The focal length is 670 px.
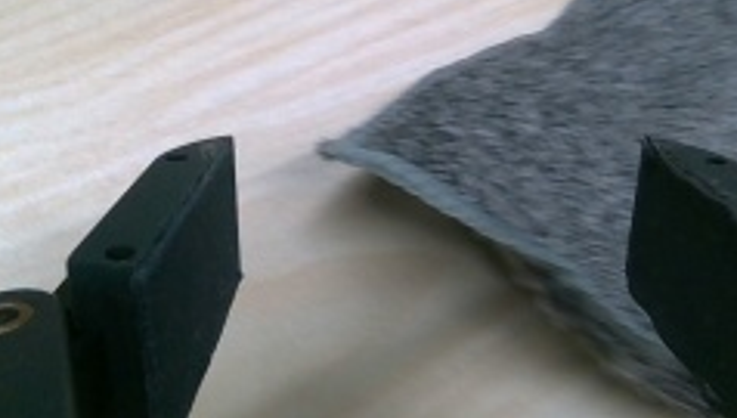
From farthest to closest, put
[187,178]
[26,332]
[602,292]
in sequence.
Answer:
[602,292]
[187,178]
[26,332]

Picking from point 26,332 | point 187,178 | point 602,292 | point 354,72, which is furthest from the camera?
point 354,72

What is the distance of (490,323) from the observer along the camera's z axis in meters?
0.14

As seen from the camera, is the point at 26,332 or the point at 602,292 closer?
the point at 26,332

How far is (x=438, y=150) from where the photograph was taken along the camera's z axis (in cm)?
14.7

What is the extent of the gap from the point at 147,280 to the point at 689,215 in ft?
0.22

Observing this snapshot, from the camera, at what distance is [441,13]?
0.17 metres

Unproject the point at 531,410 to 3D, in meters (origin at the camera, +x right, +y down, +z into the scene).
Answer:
(0.033, 0.041, 0.139)

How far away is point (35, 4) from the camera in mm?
157

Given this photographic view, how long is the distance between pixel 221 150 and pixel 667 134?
0.383ft

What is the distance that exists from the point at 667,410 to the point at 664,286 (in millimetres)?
63

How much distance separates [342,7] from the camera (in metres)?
0.17

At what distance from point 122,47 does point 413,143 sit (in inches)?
2.84

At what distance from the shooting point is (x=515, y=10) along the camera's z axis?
6.82 inches

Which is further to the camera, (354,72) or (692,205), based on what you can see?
(354,72)

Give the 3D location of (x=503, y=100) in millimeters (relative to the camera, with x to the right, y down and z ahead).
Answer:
(32, -26, 159)

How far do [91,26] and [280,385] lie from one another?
94 millimetres

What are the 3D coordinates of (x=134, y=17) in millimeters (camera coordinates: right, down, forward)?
(-56, -46, 159)

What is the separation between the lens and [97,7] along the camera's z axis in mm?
159

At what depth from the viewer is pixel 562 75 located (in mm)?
164

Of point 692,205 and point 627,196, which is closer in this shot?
point 692,205

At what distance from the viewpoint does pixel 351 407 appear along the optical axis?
0.444 ft

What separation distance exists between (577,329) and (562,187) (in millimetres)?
31
